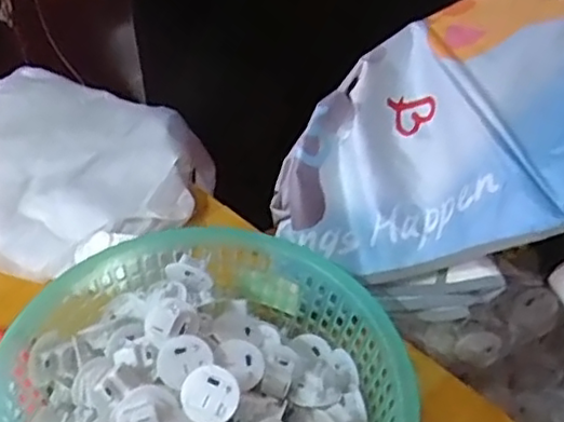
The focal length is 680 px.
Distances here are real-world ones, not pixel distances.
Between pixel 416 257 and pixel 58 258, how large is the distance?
284mm

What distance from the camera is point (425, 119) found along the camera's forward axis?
0.499m

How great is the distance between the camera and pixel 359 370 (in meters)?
0.439

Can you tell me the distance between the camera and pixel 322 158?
0.510m

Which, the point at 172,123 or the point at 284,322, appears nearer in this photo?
the point at 284,322

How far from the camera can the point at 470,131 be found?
46.6 centimetres

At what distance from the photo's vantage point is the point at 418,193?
1.580ft

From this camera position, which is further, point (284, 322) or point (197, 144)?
point (197, 144)

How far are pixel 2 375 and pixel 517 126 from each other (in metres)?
0.350

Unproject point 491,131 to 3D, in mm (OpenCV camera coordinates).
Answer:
(137, -52, 452)

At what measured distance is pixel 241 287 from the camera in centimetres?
49.3

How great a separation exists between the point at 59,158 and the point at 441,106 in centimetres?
35.9

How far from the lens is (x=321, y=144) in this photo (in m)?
0.509

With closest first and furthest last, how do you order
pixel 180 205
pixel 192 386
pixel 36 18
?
pixel 192 386 → pixel 180 205 → pixel 36 18

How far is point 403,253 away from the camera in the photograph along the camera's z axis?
0.477 m

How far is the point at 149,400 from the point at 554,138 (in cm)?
29.3

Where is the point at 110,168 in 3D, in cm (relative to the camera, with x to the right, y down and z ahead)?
(-15.8, -3.9, 62.7)

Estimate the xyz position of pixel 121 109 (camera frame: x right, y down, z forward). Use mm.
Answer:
(-167, -106, 707)

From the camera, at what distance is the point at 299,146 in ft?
1.673

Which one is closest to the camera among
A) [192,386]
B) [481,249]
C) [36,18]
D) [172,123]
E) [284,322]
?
[192,386]

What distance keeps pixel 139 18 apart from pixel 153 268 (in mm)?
306

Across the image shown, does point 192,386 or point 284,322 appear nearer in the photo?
point 192,386

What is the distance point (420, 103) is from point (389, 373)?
20.6 centimetres
